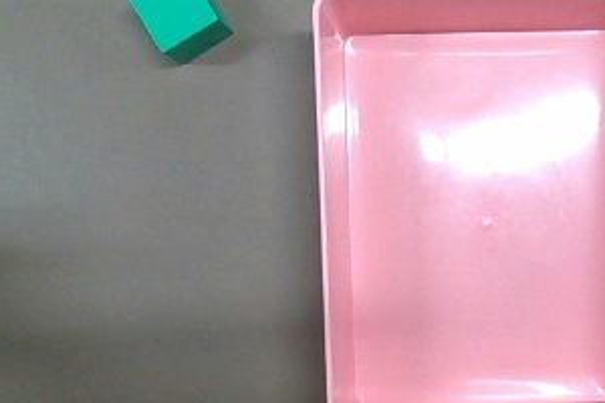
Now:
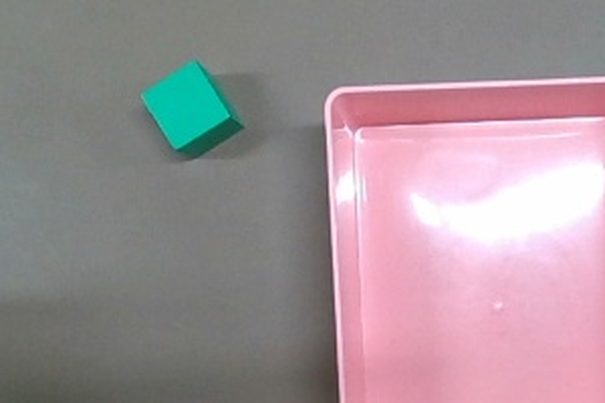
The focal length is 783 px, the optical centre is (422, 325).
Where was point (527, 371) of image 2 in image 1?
[513, 289]
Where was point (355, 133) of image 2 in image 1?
[346, 42]
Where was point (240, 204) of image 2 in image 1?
[229, 113]
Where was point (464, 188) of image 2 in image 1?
[455, 101]
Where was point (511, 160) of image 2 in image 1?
[503, 73]
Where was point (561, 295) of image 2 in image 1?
[550, 213]
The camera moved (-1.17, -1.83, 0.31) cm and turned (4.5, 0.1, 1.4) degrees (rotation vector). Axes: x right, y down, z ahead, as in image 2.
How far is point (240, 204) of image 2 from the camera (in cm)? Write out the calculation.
In image 1: (229, 113)
Lens distortion: small
Without the rotation = (229, 113) rotated by (-4.5, -0.1, -1.4) degrees = (227, 182)
Shift in y = 182 − 204 = -22 px
Pixels from centre = 182 − 325 = -143 px
Depth = (focal length × move down − pixels from centre × move ahead) ÷ shift = (783 × (-1.83) − (-143) × 0.31) ÷ (-22) = (-1432.89 − (-44.33)) ÷ (-22) = -1388.56 ÷ (-22) = 63.1 cm
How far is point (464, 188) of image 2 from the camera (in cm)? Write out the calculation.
In image 1: (455, 101)
Lens distortion: small
Without the rotation = (455, 101) rotated by (-4.5, -0.1, -1.4) degrees = (448, 166)
Shift in y = 166 − 188 = -22 px
Pixels from centre = 166 − 325 = -159 px
Depth = (focal length × move down − pixels from centre × move ahead) ÷ shift = (783 × (-1.83) − (-159) × 0.31) ÷ (-22) = (-1432.89 − (-49.29)) ÷ (-22) = -1383.6 ÷ (-22) = 62.9 cm
